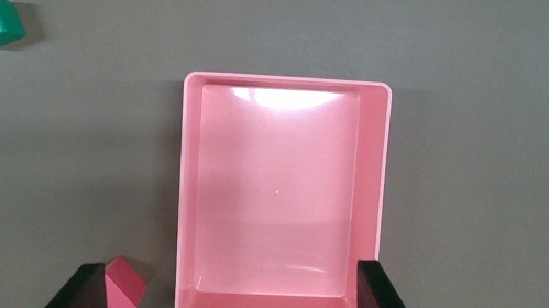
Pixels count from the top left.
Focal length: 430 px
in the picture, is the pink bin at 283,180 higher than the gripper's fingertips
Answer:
yes
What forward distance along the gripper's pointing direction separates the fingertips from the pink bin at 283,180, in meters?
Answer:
0.42 meters
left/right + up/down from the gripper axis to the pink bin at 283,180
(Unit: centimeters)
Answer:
5 centimeters right, 8 centimeters down
